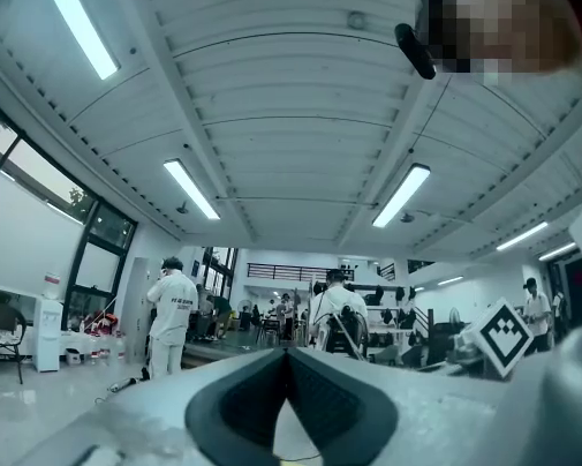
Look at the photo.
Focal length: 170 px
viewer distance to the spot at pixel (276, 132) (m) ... 1.63
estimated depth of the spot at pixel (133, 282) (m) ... 2.20
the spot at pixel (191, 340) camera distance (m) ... 3.10
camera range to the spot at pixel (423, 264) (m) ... 5.00
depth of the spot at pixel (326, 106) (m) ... 1.36
